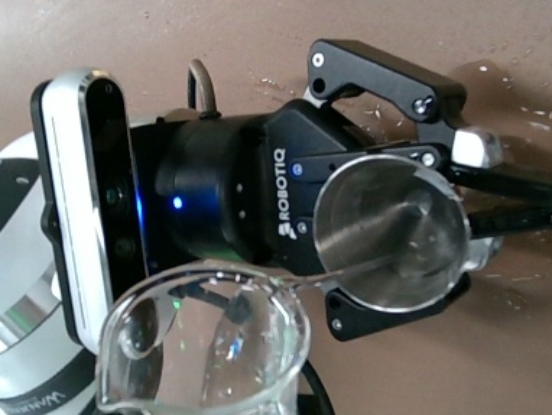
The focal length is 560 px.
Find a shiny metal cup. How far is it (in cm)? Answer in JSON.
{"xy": [387, 211], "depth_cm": 18.4}
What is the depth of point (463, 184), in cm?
18.2
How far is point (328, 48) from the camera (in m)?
0.203
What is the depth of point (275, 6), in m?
0.372
